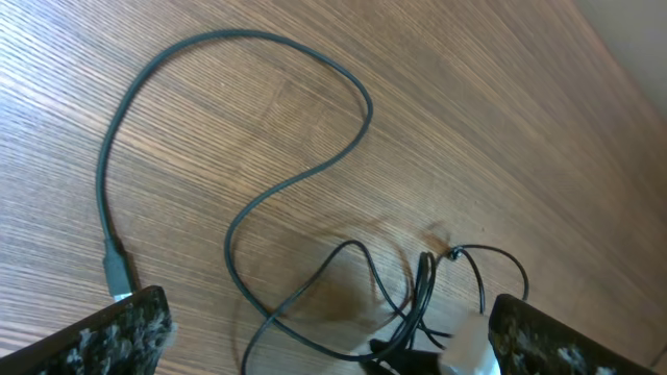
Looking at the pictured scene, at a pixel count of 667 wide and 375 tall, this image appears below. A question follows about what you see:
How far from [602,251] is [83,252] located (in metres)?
0.601

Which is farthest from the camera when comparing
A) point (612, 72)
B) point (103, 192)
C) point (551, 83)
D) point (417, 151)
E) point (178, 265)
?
point (612, 72)

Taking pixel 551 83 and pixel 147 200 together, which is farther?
pixel 551 83

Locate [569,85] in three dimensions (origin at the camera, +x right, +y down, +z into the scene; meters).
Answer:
(0.293, -0.128, 0.416)

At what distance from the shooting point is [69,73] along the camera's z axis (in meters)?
0.203

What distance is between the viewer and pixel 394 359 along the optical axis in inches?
10.15

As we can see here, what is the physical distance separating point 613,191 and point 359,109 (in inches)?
16.76

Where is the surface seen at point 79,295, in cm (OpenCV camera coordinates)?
(-16.1, 6.8, 21.2)

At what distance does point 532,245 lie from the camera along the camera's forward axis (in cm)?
40.3

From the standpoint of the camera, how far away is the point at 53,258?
0.205 m

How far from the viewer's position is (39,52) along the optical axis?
196 millimetres

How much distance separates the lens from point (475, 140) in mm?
351

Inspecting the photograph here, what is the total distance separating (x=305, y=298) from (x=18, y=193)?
0.662 feet

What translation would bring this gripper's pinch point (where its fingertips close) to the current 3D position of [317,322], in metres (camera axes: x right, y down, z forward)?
(-0.013, 0.080, 0.190)

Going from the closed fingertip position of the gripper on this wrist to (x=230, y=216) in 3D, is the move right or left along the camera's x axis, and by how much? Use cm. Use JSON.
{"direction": "left", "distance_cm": 7.5}

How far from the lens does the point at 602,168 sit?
1.510 feet

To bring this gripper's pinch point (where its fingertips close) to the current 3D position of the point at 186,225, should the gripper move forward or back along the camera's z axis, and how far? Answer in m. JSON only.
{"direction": "forward", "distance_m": 0.141}

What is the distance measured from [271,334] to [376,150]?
177 millimetres

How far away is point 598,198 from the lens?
18.10 inches

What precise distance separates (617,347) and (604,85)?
15.31 inches

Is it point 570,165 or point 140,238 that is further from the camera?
point 570,165

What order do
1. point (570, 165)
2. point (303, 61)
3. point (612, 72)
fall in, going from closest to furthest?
point (303, 61)
point (570, 165)
point (612, 72)

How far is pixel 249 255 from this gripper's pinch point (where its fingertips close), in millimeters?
175

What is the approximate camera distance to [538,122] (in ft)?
1.292

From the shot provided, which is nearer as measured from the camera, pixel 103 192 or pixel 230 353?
pixel 103 192

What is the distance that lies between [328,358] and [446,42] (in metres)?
0.313

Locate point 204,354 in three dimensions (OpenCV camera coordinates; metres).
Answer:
(-0.095, 0.122, 0.247)
